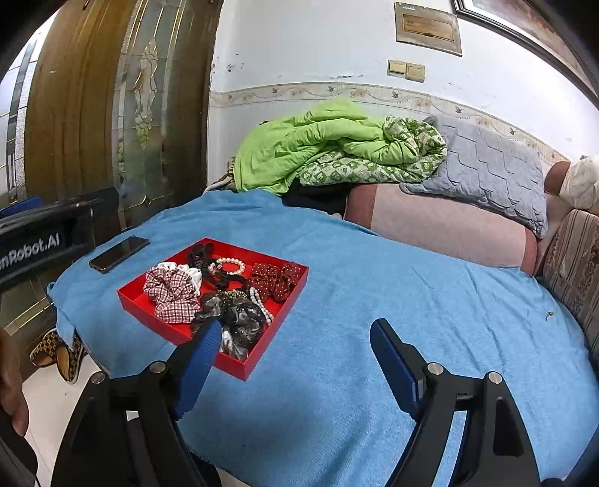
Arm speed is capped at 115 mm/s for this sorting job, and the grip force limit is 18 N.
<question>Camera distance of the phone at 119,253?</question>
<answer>16.4 inches or so.</answer>
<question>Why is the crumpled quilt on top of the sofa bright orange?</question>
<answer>It isn't orange; it's bright green</answer>
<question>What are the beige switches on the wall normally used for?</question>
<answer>Turning lights on and off</answer>
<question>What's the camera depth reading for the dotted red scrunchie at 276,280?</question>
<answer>Estimated at 14.5 inches.</answer>
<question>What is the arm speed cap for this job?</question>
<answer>The arm speed is capped at 115 mm/s.</answer>
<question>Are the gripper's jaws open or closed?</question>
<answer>They are open</answer>
